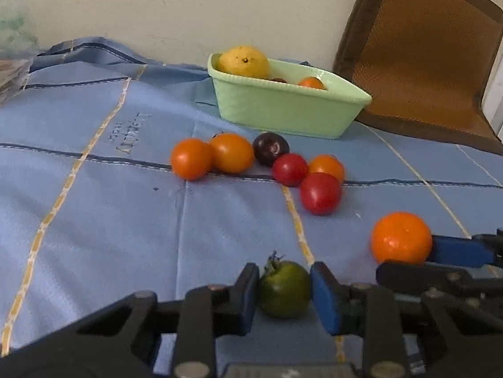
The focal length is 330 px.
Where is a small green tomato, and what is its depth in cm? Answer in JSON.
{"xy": [285, 289], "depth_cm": 14.2}
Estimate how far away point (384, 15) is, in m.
0.448
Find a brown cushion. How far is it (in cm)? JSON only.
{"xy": [419, 53], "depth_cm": 50.8}
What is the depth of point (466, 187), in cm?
33.8
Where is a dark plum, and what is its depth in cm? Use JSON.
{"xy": [271, 149], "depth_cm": 25.4}
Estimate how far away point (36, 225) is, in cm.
14.9
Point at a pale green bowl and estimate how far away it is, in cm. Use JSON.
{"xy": [281, 111], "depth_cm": 31.1}
